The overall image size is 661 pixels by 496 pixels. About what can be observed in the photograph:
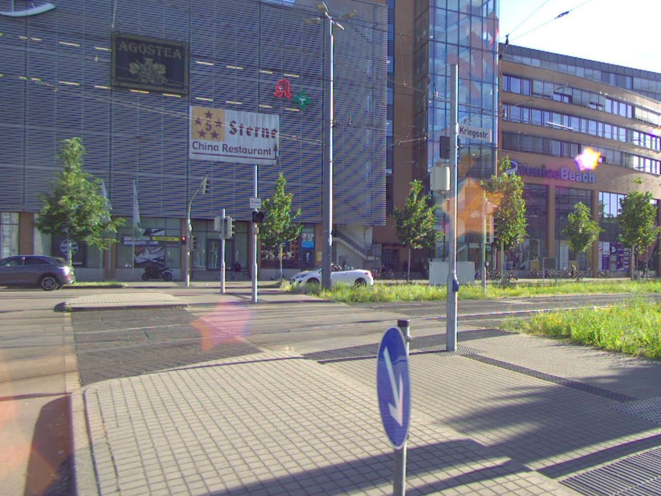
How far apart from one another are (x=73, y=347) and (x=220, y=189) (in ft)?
111

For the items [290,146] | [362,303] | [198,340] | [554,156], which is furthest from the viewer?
[554,156]

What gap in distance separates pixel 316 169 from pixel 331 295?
83.3 feet

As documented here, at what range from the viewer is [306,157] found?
141ft

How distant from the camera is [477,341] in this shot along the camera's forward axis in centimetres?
862

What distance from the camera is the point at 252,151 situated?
41.5 m

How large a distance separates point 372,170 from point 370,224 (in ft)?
24.4

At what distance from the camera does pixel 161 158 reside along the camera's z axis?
130ft

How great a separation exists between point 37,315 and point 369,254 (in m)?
34.0

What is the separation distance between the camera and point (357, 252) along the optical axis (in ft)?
150

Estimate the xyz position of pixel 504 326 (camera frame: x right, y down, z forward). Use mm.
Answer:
(3735, 1620, 10545)

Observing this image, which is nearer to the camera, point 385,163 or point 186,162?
point 186,162

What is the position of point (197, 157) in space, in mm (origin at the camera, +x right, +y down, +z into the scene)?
(-10351, -6854, 40861)

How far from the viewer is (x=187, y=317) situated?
12.5 meters

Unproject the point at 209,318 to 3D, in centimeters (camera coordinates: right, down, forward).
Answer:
(-287, 163, 1236)

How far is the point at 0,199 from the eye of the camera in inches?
1454

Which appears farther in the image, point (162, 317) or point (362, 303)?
point (362, 303)

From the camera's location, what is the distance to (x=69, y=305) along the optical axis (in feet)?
47.2

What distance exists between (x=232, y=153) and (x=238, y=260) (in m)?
8.43

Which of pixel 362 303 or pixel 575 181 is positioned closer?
pixel 362 303

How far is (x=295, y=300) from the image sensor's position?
1717 centimetres

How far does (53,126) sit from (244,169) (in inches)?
528

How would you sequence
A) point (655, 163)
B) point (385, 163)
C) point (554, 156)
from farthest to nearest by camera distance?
point (655, 163)
point (554, 156)
point (385, 163)
